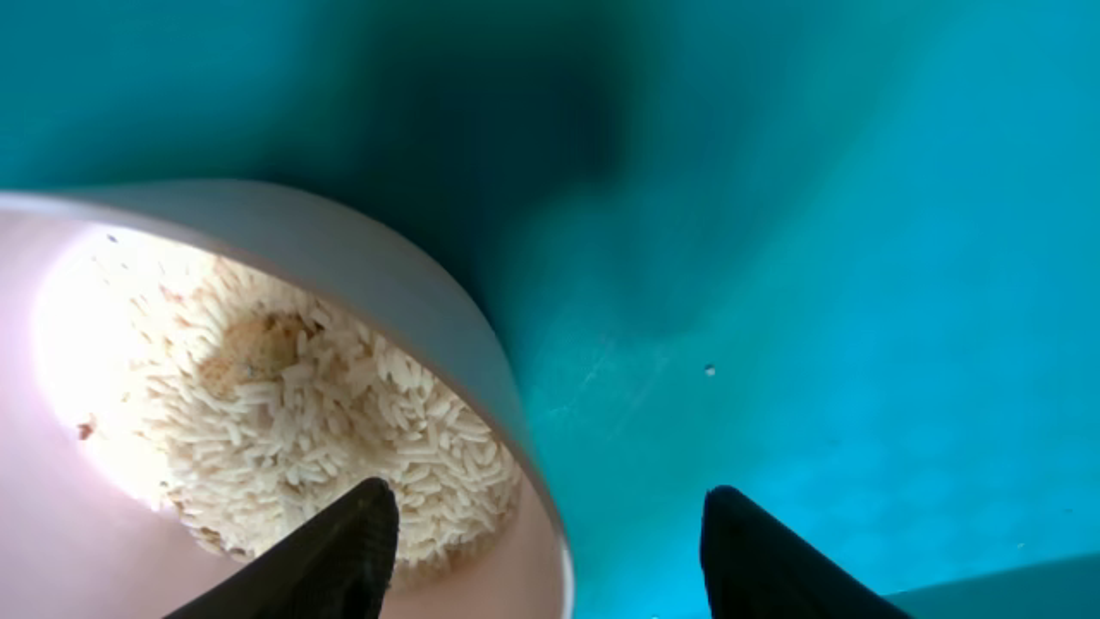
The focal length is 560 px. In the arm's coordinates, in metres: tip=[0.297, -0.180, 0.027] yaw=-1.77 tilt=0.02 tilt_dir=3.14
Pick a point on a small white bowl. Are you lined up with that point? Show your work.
Small white bowl: at (100, 559)
Going straight down, the gripper lands at: (547, 398)
Offset right in the image: about -0.098 m
Offset up in the image: about -0.032 m
Image right, in the arm's axes = (cos(yaw), sin(yaw)) = (cos(-1.77), sin(-1.77)) = (-0.198, -0.980)
Image up, in the arm's axes = (-sin(yaw), cos(yaw)) = (0.980, -0.198)
Move = offset right * image right + offset up * image up = -0.098 * (-0.198, -0.980) + (-0.032) * (0.980, -0.198) = (-0.012, 0.102) m
New position = tip + move = (0.297, -0.180) + (-0.012, 0.102) = (0.285, -0.078) m
Distance to move = sqrt((-0.012)^2 + 0.102^2) = 0.103 m
Lined up (within 0.02 m)? 0.103 >= 0.02, so no
